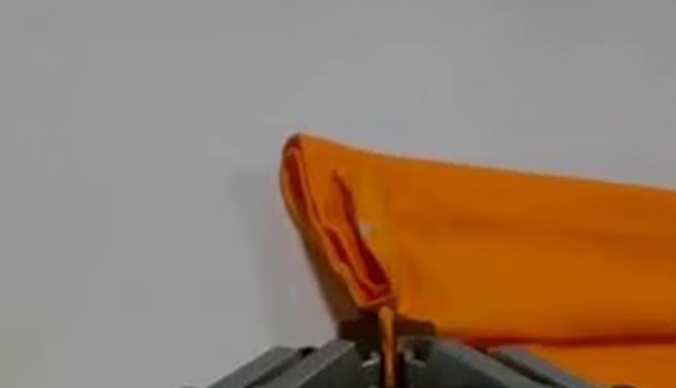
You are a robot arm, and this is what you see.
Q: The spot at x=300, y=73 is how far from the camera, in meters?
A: It's 0.328 m away.
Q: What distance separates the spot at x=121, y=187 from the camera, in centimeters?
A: Around 24.0 cm.
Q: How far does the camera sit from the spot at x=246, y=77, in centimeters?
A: Depth: 31.3 cm.
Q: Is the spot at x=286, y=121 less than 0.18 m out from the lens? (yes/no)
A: No
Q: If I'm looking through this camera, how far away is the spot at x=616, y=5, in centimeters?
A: Its depth is about 51.5 cm.
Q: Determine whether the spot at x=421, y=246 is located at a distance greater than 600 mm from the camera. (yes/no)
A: No
